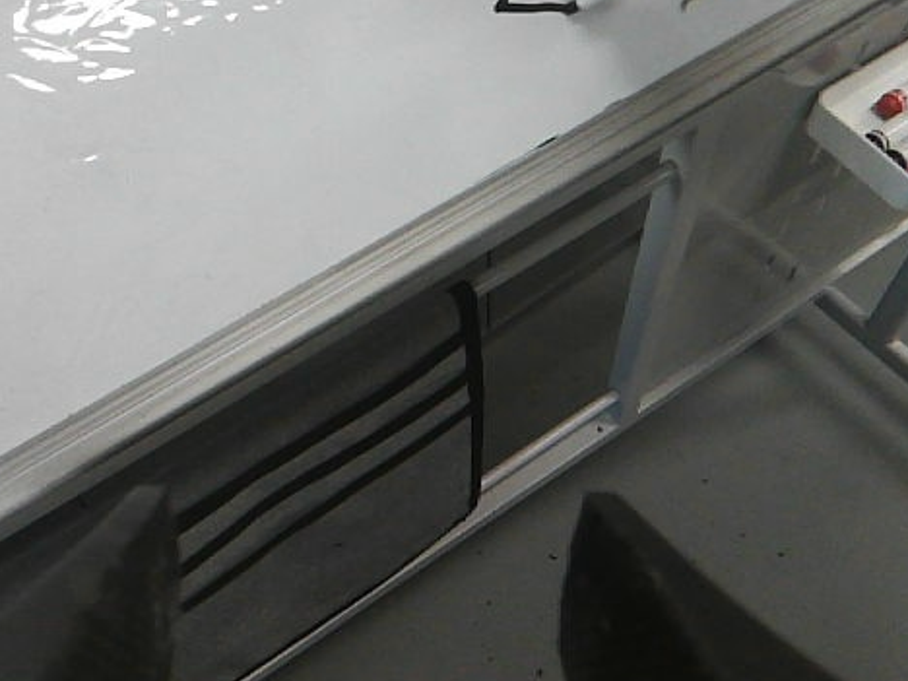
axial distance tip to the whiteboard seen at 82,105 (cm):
21.1
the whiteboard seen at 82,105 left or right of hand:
left
